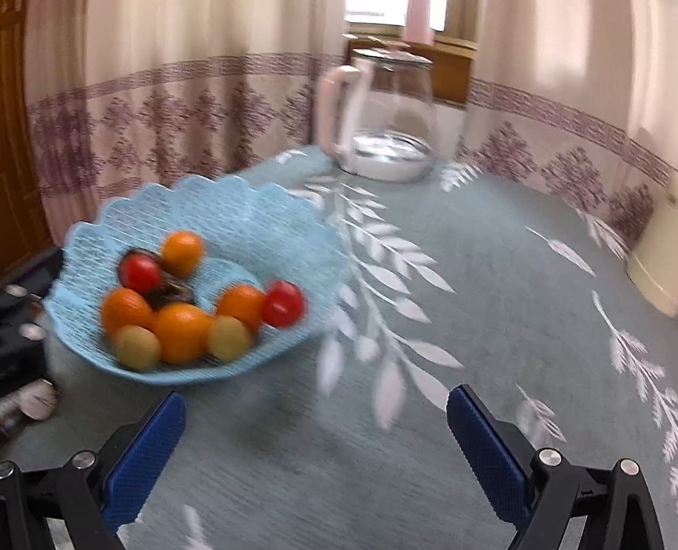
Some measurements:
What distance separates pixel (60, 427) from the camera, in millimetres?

136 mm

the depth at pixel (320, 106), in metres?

0.391 m

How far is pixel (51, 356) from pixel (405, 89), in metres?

0.511 m

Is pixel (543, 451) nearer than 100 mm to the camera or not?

yes

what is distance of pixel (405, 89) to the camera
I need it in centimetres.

40.7 cm

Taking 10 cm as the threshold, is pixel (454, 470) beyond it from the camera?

yes

